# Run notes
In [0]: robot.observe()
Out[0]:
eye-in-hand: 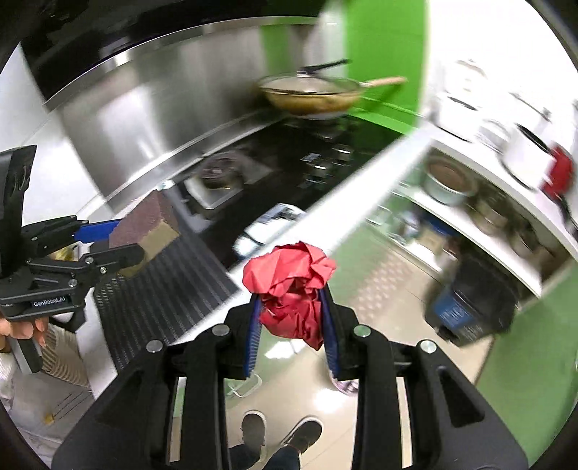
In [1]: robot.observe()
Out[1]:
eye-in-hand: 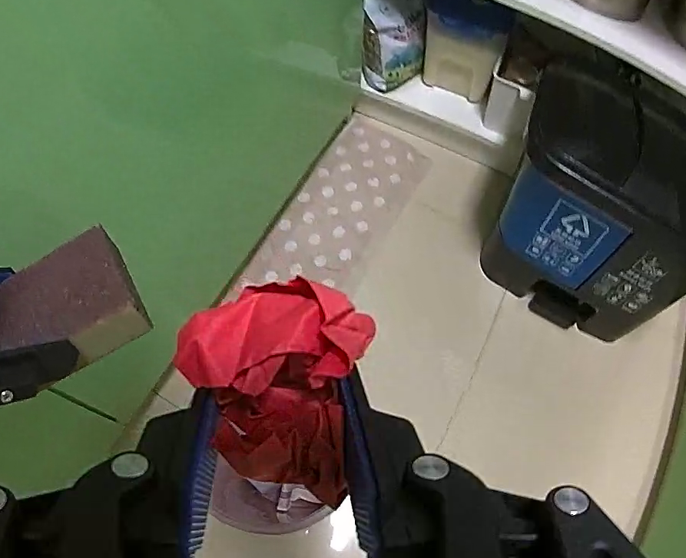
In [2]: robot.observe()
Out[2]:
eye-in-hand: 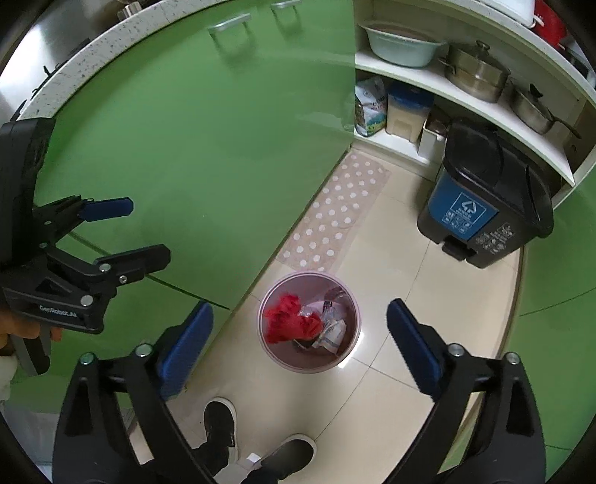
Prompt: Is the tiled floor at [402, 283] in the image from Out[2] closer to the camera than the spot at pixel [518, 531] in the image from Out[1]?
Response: no

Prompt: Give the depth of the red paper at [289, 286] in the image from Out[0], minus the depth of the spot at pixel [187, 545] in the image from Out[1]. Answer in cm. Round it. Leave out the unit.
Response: 4

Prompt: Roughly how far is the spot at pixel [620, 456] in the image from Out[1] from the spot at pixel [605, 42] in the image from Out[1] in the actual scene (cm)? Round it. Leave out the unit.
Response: 74

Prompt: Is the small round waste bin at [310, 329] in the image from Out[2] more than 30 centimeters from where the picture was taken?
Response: yes

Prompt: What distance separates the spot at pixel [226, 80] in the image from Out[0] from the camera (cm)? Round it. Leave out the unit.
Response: 57

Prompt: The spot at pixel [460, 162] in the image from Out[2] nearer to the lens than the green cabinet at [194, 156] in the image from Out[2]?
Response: no

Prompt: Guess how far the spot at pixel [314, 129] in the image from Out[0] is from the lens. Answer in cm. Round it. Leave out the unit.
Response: 68

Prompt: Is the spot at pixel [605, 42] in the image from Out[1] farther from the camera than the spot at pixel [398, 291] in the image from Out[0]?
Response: no

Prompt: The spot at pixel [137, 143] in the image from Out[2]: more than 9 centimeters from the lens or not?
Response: yes

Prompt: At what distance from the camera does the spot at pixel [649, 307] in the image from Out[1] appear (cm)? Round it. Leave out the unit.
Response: 69

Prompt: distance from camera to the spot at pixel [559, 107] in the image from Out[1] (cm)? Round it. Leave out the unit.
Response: 62

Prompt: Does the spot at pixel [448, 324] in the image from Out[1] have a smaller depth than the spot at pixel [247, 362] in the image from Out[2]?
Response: no

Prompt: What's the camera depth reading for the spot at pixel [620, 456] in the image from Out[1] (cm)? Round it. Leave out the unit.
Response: 76

